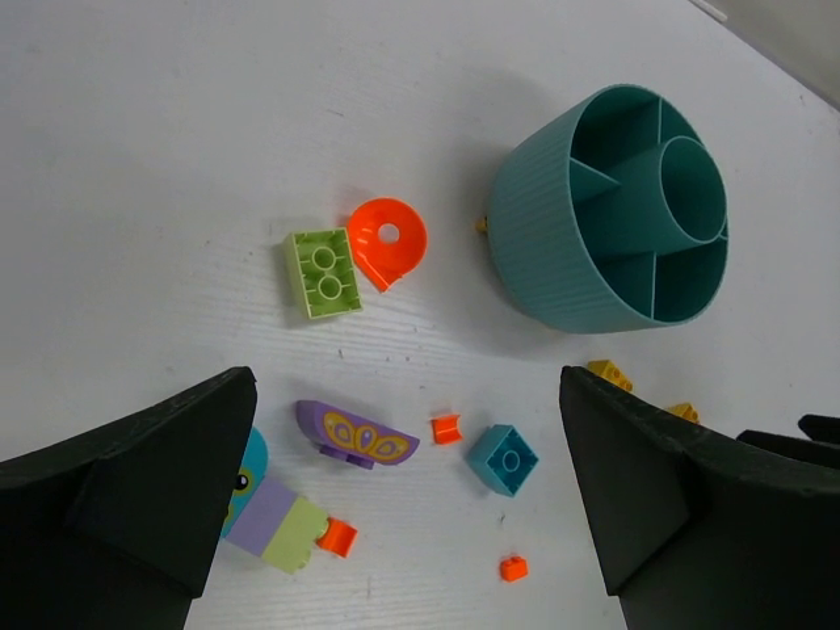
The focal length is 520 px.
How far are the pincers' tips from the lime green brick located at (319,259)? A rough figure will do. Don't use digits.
one hundred fifty-four millimetres
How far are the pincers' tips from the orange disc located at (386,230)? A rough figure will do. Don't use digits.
one hundred seventy-seven millimetres
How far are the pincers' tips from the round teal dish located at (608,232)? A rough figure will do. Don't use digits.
two hundred ten millimetres
